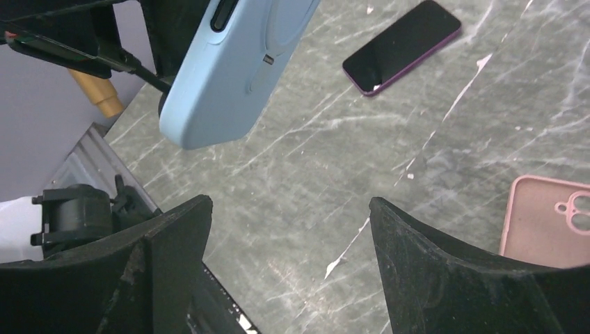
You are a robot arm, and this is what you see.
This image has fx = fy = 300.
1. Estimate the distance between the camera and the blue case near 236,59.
4.6 inches
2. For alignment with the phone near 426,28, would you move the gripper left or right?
Right
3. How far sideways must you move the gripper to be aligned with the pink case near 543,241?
9.3 inches right
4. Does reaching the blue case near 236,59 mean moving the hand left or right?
Left
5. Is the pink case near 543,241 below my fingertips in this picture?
Yes
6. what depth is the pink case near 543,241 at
11.1 inches
